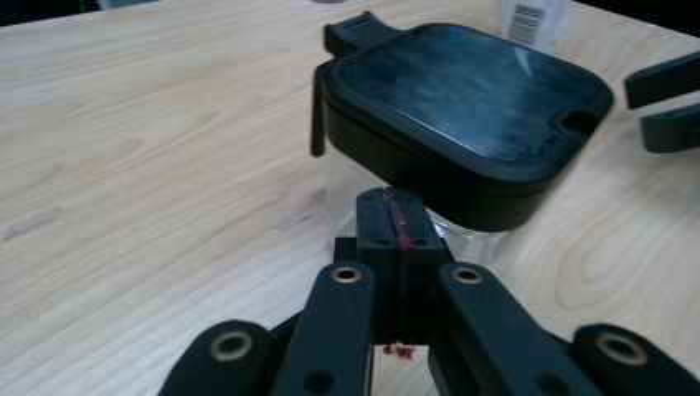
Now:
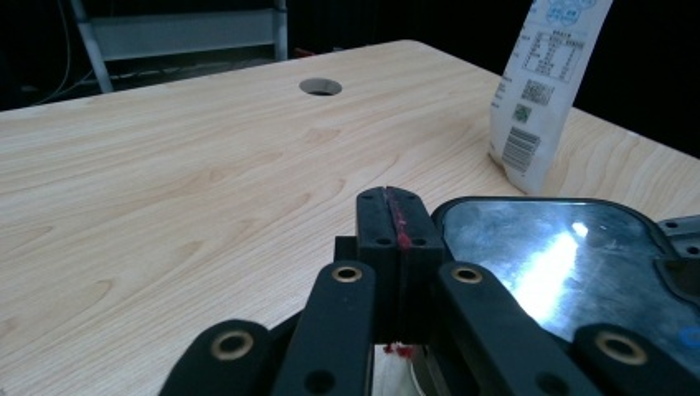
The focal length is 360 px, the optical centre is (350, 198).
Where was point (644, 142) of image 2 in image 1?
[664, 32]
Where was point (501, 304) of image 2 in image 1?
on the gripper
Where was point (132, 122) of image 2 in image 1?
[147, 28]
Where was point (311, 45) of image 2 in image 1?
out of view
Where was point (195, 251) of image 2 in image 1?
[212, 119]
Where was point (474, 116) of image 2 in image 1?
[483, 16]
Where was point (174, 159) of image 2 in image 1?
[188, 54]
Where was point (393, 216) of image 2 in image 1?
on the gripper
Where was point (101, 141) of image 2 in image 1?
[120, 43]
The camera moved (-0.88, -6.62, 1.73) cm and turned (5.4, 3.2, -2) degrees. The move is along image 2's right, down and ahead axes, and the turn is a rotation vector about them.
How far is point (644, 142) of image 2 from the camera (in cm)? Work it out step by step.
Match in image 1: (664, 32)
Lens distortion: small
Without the rotation = (664, 32) rotated by (-5.4, -3.2, 2) degrees = (625, 87)
Disparity in y = 87 − 142 = -55 px
Pixels from centre = 87 − 198 = -111 px
Depth = (focal length × move down − pixels from centre × move ahead) ÷ disparity = (360 × (-6.62) − (-111) × 1.73) ÷ (-55) = (-2383.2 − (-192.03)) ÷ (-55) = -2191.17 ÷ (-55) = 39.8 cm
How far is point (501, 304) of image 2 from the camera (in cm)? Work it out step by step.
Match in image 1: it moves with the camera, so can't triangulate
Estimated depth ≈ 6.2 cm
